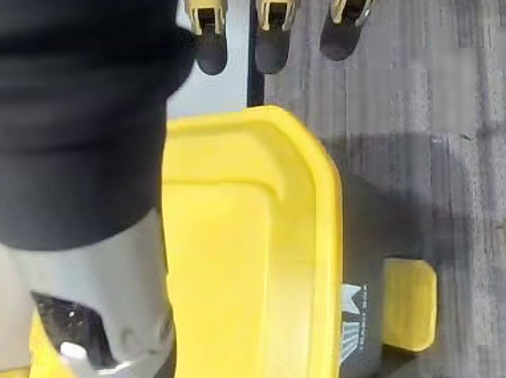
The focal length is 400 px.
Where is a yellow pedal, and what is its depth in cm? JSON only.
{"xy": [405, 307], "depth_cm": 55.2}
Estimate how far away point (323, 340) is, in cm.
23.9
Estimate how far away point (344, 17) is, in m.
0.145
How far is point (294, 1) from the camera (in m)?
0.143
